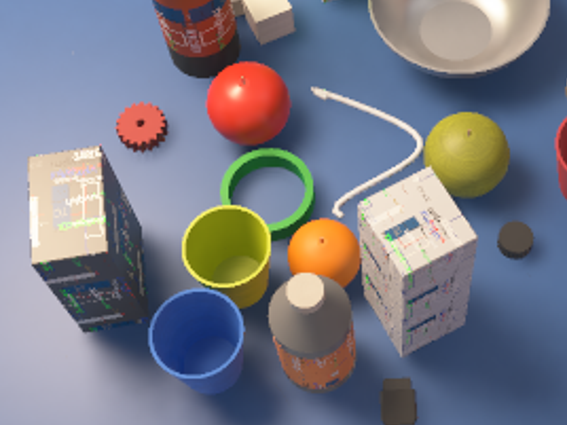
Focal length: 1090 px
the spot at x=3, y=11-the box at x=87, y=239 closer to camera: the box at x=87, y=239
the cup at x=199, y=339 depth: 1.03 meters
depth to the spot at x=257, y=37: 1.17 meters
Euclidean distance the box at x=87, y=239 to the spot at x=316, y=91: 0.33 meters
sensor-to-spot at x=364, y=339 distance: 1.02 meters
